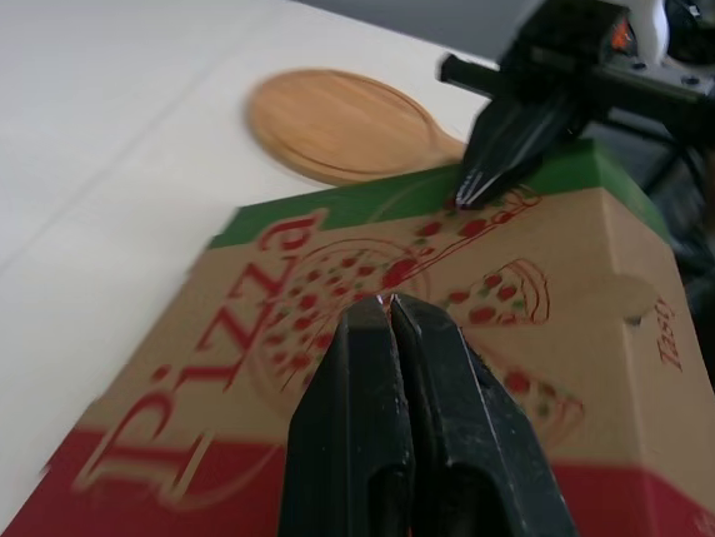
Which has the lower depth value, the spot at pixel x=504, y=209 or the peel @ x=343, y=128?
spot at pixel x=504, y=209
